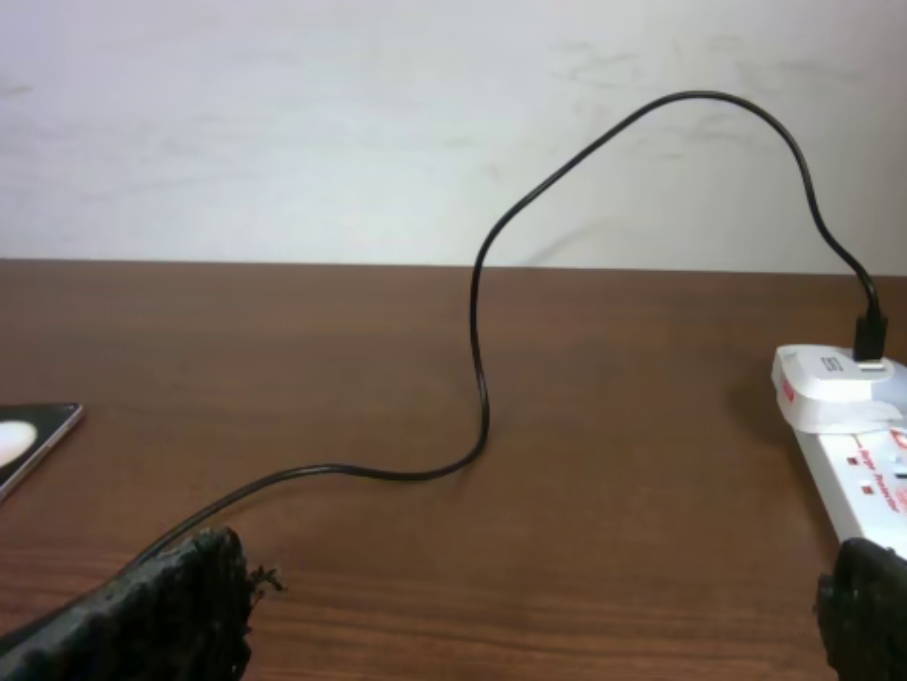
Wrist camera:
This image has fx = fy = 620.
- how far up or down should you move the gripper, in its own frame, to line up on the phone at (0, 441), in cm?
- down: 14.5 cm
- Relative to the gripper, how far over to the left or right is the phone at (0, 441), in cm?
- left: 34.0 cm
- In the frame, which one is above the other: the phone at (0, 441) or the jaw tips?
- the phone at (0, 441)
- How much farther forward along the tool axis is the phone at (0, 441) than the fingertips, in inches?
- ~9.6 in
